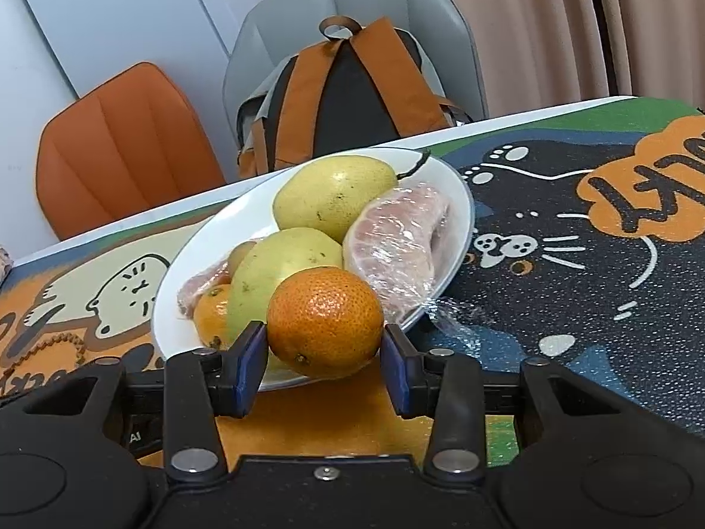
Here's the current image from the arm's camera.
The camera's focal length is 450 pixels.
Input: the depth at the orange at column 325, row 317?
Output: 12.9 cm.
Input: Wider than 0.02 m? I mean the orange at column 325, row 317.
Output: Yes.
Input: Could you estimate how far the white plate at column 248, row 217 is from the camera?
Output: 33.4 cm.
